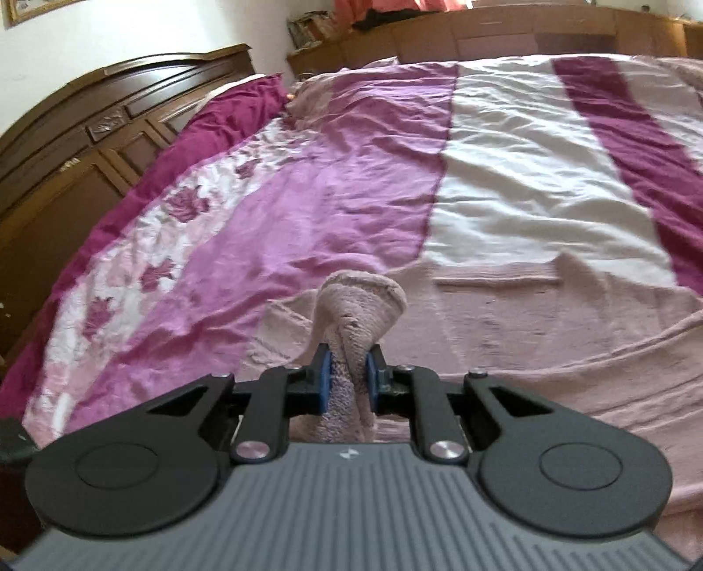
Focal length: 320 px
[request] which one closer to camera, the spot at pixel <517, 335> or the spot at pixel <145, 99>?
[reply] The spot at pixel <517, 335>
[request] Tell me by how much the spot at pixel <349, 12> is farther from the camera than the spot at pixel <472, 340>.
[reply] 1.510 m
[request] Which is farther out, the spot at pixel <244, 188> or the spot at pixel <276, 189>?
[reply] The spot at pixel <244, 188>
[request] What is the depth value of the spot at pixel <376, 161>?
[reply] 0.612 m
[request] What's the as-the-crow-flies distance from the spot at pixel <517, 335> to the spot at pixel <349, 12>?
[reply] 2.444 m
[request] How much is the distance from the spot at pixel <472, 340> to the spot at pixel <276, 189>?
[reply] 0.539 m
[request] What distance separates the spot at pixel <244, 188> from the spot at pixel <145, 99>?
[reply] 0.869 m
